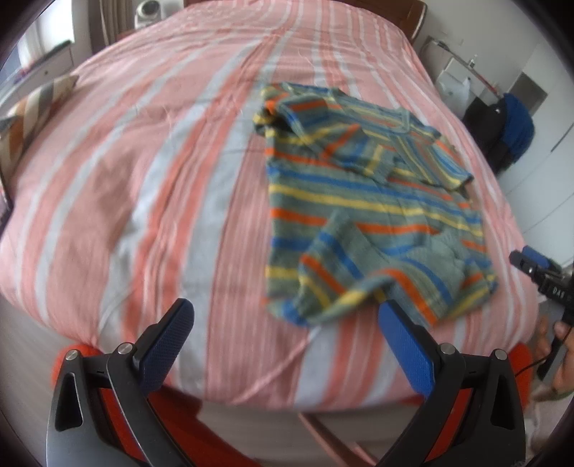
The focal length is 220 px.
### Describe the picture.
A multicoloured striped knit garment lies on a bed with striped bedding, with dark gripper jaws in the foreground.

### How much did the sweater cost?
Can't tell from the photo.

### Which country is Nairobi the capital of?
Kenya.

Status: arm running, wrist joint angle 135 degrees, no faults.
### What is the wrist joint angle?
The wrist joint angle is 135 degrees.

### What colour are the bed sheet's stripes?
Pink and white.

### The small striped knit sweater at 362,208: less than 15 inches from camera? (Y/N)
Y

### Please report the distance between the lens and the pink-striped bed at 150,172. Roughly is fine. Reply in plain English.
Somewhere near 9 inches.

